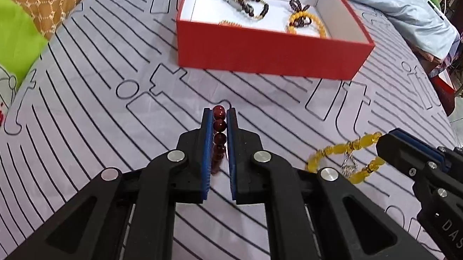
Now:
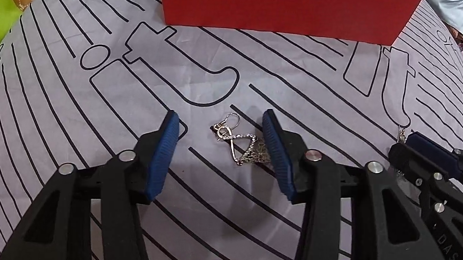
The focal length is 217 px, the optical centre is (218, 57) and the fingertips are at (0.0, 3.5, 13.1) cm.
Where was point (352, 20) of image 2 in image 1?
[315, 65]
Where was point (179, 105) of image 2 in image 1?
[192, 125]
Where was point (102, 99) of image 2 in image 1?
[137, 120]
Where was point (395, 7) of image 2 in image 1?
[351, 54]
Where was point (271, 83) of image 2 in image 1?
[253, 112]
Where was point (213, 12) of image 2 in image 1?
[213, 60]
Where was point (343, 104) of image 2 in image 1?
[304, 127]
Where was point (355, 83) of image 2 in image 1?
[314, 111]
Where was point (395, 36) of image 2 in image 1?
[355, 72]
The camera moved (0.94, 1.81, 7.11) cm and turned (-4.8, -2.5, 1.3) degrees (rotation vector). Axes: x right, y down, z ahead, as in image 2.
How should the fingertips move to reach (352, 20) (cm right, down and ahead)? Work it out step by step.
Same point in image 1: (315, 65)
Lens distortion: too large to triangulate
Depth ≈ 15.4 cm
Right of the camera ≈ 11.1 cm
Down from the camera ≈ -3.1 cm
From the fingertips = (right, down, depth) - fingertips = (11.1, -3.1, 15.4) - (0.0, 3.5, 13.1) = (11.1, -6.6, 2.3) cm
Between the fingers? no
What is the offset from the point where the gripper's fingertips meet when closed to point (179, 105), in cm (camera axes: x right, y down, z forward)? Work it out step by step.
Same point in image 1: (192, 125)
Lens distortion: small
Corrected for the turn = (192, 125) rotated by (4.8, 2.5, -1.3) degrees = (203, 106)
Disparity in x = 203 - 179 = 24 px
Pixels from centre = 203 - 218 = -15 px
Depth = (focal length * move right - pixels from centre * move ahead) / disparity = (217 * 0.94 - (-15) * 7.11) / 24 = (203.98 - (-106.65)) / 24 = 310.63 / 24 = 12.9 cm
Right of the camera ≈ -2.5 cm
Down from the camera ≈ 2.9 cm
From the fingertips = (right, down, depth) - fingertips = (-2.5, 2.9, 12.9) - (0.0, 3.5, 13.1) = (-2.5, -0.6, -0.2) cm
Between the fingers? maybe
